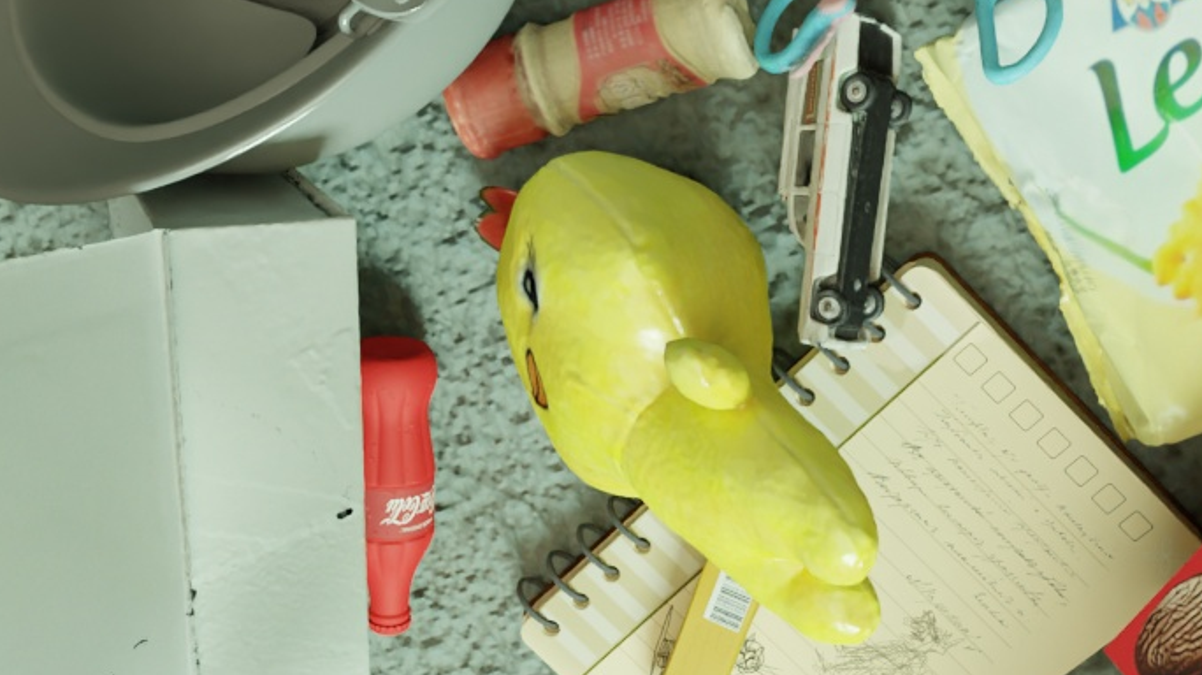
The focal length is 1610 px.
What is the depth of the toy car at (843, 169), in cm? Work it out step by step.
Edges: (862, 14), (837, 370)
Physical span ≈ 12.2 cm
Span in the image = √((862 - 837)² + (370 - 14)²) = 357 px
Depth = focal length × physical span / span in the image = 1610 × 12.2 / 357 = 55.0 cm
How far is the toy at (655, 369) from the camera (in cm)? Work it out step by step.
Edges: (602, 152), (810, 639)
Physical span ≈ 17.6 cm
Span in the image = √((810 - 602)² + (639 - 152)²) = 530 px
Depth = focal length × physical span / span in the image = 1610 × 17.6 / 530 = 53.5 cm
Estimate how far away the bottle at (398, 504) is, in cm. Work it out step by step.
Edges: (398, 337), (398, 634)
Physical span ≈ 11.6 cm
Span in the image = 634 - 337 = 297 px
Depth = focal length × physical span / span in the image = 1610 × 11.6 / 297 = 62.9 cm
